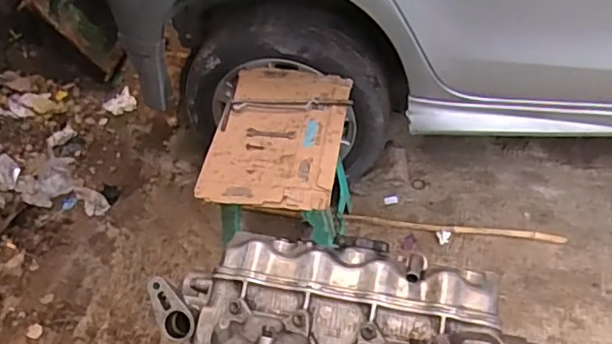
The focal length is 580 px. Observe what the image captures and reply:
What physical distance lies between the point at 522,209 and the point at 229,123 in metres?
0.88

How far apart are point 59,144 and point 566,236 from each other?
5.137 ft

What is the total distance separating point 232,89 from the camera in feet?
4.90

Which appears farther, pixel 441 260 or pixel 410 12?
pixel 441 260

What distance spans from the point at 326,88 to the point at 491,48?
1.311 ft

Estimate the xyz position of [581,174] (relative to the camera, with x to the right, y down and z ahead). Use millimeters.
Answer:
(819, 8, 1733)

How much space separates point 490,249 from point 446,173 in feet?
0.93

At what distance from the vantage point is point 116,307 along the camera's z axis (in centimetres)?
153.6

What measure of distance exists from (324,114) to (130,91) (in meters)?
0.97

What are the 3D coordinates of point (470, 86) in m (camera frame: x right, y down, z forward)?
(0.398, -0.207, 1.415)

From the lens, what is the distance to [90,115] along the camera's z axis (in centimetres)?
197.9

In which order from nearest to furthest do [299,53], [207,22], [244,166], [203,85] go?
1. [244,166]
2. [299,53]
3. [203,85]
4. [207,22]

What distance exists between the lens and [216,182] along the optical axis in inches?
48.48

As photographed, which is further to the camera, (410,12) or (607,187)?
(607,187)

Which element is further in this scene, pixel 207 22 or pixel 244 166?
pixel 207 22

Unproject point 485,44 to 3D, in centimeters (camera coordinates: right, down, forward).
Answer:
(42.2, -29.9, 137.5)

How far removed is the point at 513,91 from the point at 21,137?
1.51 m

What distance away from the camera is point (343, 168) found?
5.318ft

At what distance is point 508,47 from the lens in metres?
1.38

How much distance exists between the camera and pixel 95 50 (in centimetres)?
202.3

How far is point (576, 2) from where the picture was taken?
133.6cm

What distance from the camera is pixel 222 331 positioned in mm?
567

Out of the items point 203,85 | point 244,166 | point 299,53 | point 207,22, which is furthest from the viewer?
point 207,22
